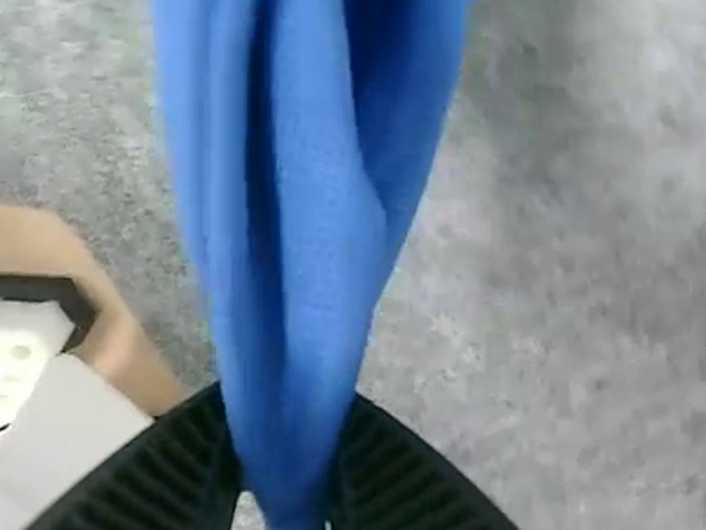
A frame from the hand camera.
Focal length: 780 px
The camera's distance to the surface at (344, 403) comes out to 11.9 cm.
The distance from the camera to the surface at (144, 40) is 17.8 cm.
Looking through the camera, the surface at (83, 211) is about 20.0 cm away.
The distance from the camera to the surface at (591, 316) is 20.6 cm.
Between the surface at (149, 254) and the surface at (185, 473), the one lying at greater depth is the surface at (149, 254).
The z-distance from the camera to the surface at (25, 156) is 19.4 cm.
